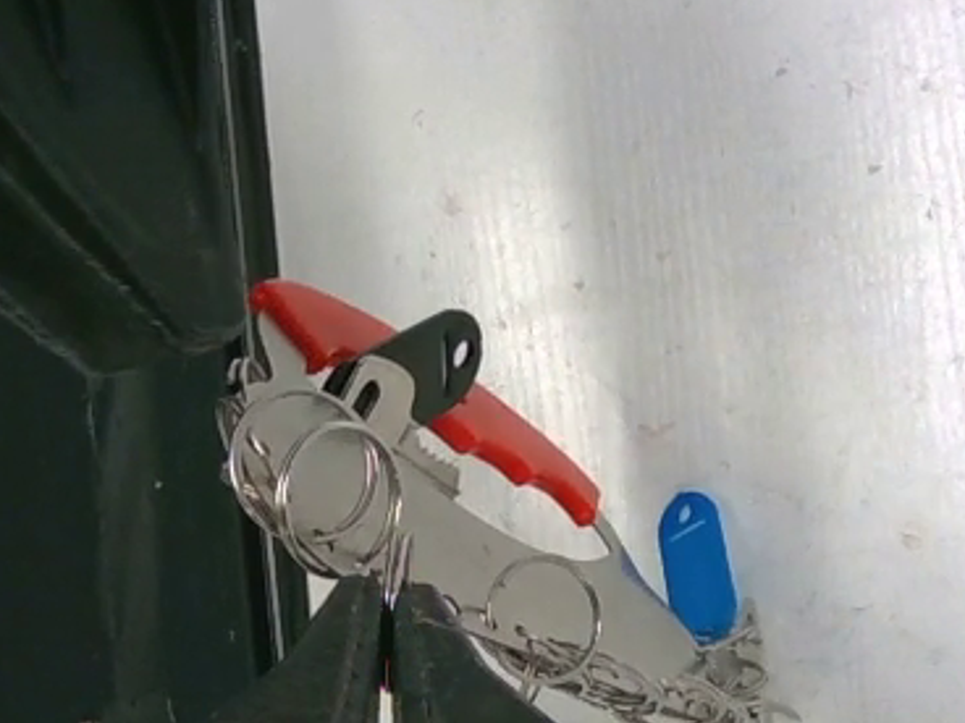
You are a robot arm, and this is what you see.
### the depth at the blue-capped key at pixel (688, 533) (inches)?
12 in.

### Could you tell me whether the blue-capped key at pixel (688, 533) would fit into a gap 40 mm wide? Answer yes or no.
Yes.

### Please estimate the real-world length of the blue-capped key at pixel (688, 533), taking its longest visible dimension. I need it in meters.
0.04 m.

